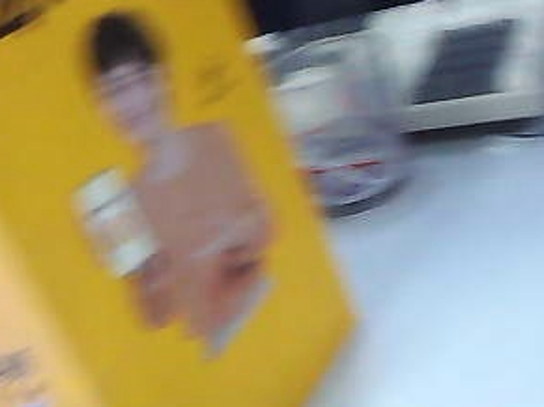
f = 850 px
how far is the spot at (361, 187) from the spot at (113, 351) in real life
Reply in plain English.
The spot at (361, 187) lies at a distance from the spot at (113, 351) of about 25.3 cm.
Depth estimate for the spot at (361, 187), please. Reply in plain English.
The range from the camera to the spot at (361, 187) is 50.9 cm.
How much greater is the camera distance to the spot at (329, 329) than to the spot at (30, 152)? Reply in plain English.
The distance from the camera to the spot at (329, 329) minus the distance to the spot at (30, 152) comes out to 13.1 cm.
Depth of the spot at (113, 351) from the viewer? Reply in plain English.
From the lens, the spot at (113, 351) is about 28.8 cm away.
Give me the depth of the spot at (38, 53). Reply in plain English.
The photo places the spot at (38, 53) at a depth of 26.9 cm.
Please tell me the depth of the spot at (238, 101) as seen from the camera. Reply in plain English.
Along the camera's viewing axis, the spot at (238, 101) is 34.7 cm out.
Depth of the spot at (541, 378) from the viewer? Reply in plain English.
The camera sees the spot at (541, 378) at a depth of 34.6 cm.
